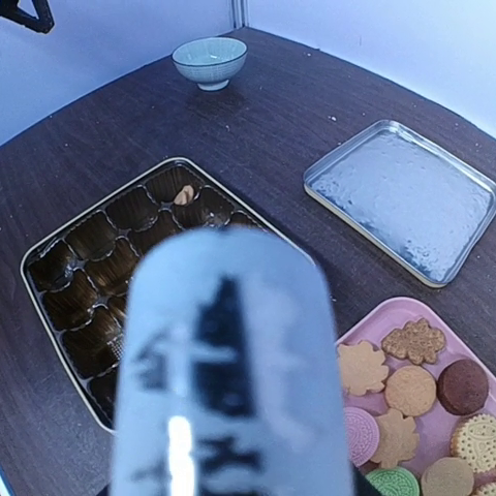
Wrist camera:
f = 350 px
Prompt: If I flick the ridged tan cookie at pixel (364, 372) sideways toward whichever left-or-right border of the image is farthest, does it go right or left?
Response: left

Prompt: Someone who gets it wrong says the ridged tan cookie is on which side of the gripper in the camera view, left or right?
Response: left

